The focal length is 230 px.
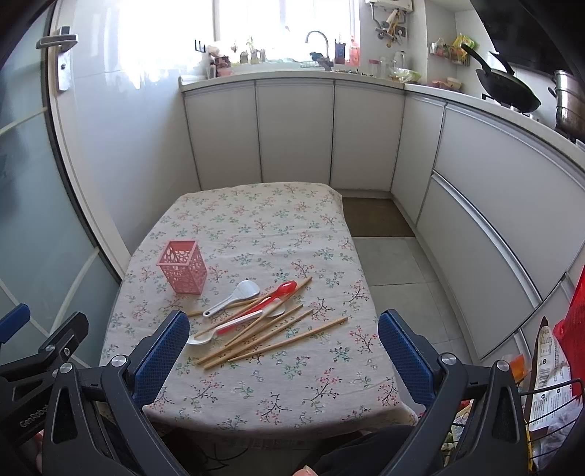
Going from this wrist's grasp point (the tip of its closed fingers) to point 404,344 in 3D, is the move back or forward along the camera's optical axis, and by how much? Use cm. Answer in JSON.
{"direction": "back", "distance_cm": 4.7}

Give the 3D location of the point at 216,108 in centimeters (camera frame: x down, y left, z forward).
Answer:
(-75.1, 37.3, 100.2)

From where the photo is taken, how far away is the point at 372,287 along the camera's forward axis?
0.877m

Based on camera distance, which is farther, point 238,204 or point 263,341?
point 238,204

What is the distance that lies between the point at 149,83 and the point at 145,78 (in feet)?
0.120

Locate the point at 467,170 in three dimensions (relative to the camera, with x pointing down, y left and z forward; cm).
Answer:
(-27.9, -65.6, 57.7)

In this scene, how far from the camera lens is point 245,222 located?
2.242 ft

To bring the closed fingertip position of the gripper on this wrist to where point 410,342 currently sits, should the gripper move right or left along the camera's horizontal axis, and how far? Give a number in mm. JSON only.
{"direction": "right", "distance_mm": 53}

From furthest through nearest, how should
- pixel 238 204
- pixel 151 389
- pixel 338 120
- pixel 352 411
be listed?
pixel 338 120 → pixel 238 204 → pixel 352 411 → pixel 151 389

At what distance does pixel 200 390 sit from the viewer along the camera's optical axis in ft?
1.039

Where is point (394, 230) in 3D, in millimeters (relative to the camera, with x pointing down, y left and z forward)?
(-96, -607, 1148)

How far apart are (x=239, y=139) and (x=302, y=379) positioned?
118.1cm

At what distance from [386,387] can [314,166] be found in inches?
45.99

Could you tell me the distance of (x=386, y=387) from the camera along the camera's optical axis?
30.8 cm

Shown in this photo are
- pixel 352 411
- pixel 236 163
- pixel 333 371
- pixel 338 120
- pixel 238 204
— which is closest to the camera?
pixel 352 411

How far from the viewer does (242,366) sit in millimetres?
357

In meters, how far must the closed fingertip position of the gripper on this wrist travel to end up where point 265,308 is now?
0.325

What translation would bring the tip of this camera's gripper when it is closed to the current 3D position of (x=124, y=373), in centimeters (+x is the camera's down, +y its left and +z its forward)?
(1.1, 6.2, -7.1)

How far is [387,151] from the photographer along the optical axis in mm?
1138

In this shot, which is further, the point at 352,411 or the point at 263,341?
the point at 263,341

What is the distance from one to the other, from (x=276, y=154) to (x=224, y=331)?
3.438 ft

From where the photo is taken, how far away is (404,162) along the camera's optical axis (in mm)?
1074

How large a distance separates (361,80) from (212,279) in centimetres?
114.4

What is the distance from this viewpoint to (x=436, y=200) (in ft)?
2.693

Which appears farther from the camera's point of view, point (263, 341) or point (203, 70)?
point (203, 70)

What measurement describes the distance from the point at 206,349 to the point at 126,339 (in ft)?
0.653

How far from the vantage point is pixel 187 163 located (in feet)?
3.707
